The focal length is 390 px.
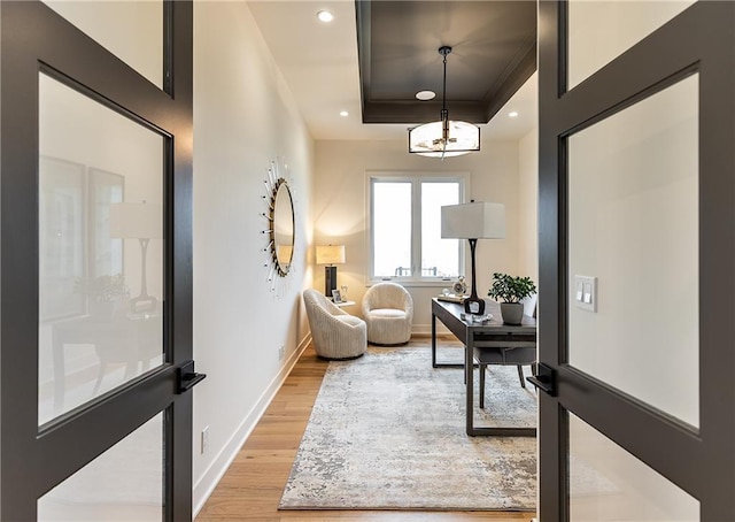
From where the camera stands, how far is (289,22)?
9.11 feet

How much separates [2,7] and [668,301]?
1.37m

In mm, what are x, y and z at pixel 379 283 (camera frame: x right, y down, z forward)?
(180, 334, 5766)

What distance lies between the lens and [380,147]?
5.92m

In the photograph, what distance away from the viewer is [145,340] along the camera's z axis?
108 centimetres

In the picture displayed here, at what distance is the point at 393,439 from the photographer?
8.32 ft

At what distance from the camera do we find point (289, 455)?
234 centimetres

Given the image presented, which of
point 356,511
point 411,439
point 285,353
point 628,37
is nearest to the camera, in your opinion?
point 628,37

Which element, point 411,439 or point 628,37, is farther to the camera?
point 411,439

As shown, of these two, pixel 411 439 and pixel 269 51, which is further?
pixel 269 51

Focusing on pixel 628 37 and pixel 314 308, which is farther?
pixel 314 308

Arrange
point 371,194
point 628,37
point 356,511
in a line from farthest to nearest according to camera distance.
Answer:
point 371,194, point 356,511, point 628,37

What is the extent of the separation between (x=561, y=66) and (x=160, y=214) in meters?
1.27

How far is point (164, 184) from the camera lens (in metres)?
1.13

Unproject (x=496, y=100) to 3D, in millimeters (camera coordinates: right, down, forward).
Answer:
(1535, -1903, 4594)

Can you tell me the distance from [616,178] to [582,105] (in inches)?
8.6

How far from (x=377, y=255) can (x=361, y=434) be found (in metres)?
3.68

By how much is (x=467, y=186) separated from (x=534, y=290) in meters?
3.52

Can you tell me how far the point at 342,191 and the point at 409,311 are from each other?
82.2 inches

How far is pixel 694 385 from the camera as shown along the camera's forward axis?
30.4 inches

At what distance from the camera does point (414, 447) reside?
2436 millimetres

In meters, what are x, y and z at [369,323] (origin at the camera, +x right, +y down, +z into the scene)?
(0.02, 0.84, 5.16)

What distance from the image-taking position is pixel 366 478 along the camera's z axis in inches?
82.4
